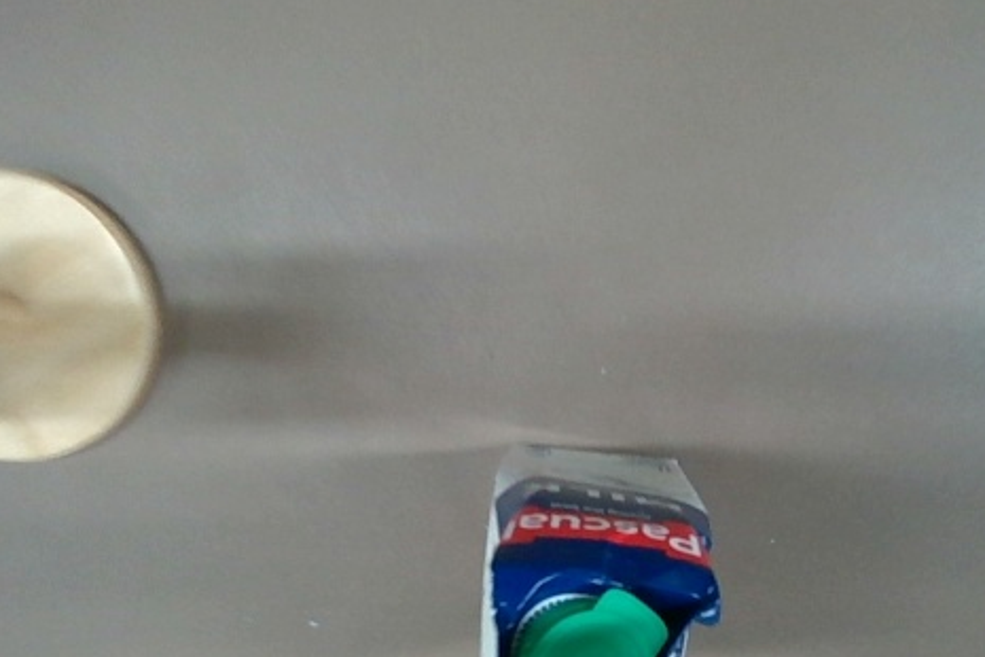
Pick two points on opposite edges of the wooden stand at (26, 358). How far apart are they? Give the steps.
Physical size ≈ 12.2 cm
Endpoints: (26, 174), (26, 458)
Size in the image = 458 - 174 = 284 px
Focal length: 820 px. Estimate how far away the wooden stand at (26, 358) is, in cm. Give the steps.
Depth = focal length * physical size / size in the image = 820 * 12.2 / 284 = 35.2 cm
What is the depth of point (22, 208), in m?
0.34
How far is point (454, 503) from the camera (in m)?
0.37
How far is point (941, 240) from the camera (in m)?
0.36
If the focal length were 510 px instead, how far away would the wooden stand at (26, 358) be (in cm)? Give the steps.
Depth = focal length * physical size / size in the image = 510 * 12.2 / 284 = 21.9 cm
